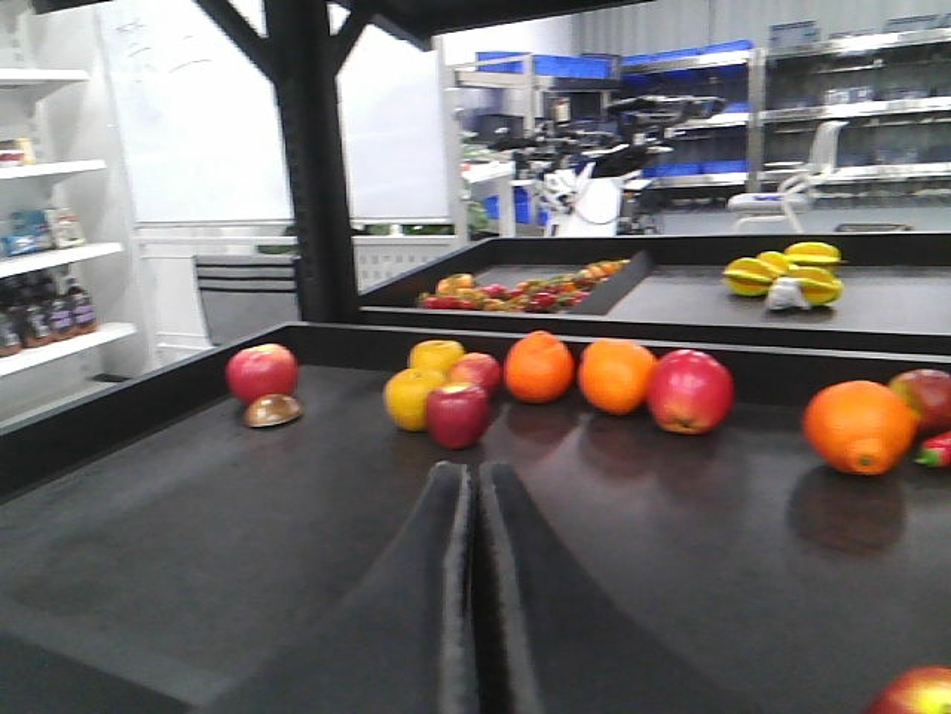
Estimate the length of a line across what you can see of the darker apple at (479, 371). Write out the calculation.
True size ≈ 6.0 cm
Endpoints: (454, 363), (501, 378)
Size in pixels = √((501 - 454)² + (378 - 363)²) = 49 px
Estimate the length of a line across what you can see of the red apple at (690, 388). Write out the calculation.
True size ≈ 8.7 cm
Endpoints: (690, 350), (690, 433)
Size in pixels = 433 - 350 = 83 px
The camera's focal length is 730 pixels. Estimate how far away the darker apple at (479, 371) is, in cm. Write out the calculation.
Depth = focal length · true size / size in pixels = 730 · 6.0 / 49 = 89.4 cm
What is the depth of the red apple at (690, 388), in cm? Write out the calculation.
Depth = focal length · true size / size in pixels = 730 · 8.7 / 83 = 76.5 cm
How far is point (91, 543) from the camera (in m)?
0.729
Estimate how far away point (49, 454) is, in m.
0.870
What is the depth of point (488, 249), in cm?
181.0
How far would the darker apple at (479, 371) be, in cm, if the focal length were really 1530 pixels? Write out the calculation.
Depth = focal length · true size / size in pixels = 1530 · 6.0 / 49 = 187.3 cm
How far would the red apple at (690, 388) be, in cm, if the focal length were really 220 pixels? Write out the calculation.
Depth = focal length · true size / size in pixels = 220 · 8.7 / 83 = 23.1 cm
